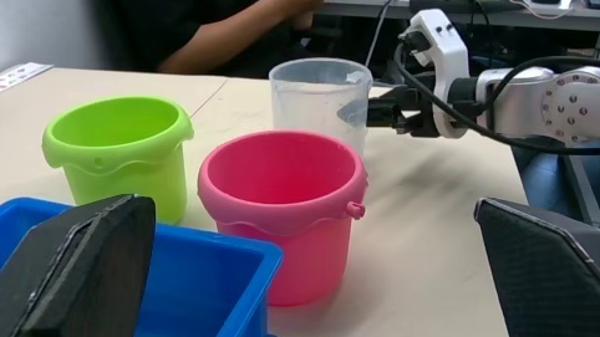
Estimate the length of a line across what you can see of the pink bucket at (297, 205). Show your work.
True size ≈ 12.9 cm
Endpoints: (248, 135), (343, 271)
Apparent size = √((343 − 248)² + (271 − 135)²) = 166 px
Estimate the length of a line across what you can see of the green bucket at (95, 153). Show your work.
True size ≈ 10.9 cm
Endpoints: (43, 149), (183, 162)
Apparent size = √((183 − 43)² + (162 − 149)²) = 141 px
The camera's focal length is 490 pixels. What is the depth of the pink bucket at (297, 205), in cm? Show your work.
Distance from the camera = focal length × true size / apparent size = 490 × 12.9 / 166 = 38.1 cm
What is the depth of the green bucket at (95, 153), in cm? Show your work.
Distance from the camera = focal length × true size / apparent size = 490 × 10.9 / 141 = 37.9 cm
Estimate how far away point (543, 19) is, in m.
1.140
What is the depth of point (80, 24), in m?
1.050
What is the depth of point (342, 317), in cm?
34.3
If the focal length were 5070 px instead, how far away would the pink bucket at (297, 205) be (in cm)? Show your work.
Distance from the camera = focal length × true size / apparent size = 5070 × 12.9 / 166 = 394.0 cm
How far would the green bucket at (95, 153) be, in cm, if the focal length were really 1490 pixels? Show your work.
Distance from the camera = focal length × true size / apparent size = 1490 × 10.9 / 141 = 115.2 cm
